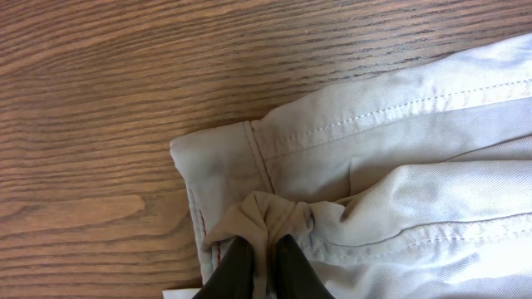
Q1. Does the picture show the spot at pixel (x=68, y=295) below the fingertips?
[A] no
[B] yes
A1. B

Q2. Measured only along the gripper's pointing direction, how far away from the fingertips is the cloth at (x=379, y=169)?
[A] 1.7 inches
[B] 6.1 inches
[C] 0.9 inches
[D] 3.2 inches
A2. A

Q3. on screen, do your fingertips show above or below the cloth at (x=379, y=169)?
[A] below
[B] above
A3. A

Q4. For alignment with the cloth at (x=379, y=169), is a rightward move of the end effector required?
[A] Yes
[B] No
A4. A

